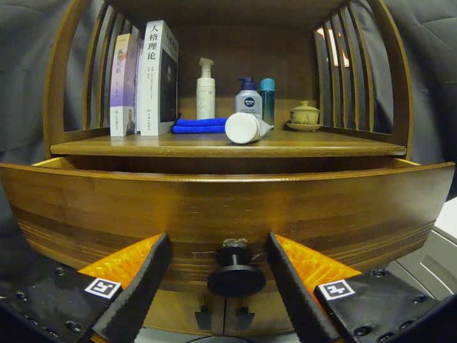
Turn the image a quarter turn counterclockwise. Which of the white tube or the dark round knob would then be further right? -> The dark round knob.
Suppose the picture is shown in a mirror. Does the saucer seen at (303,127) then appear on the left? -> Yes.
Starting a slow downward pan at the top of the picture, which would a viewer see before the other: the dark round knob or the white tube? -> The white tube.
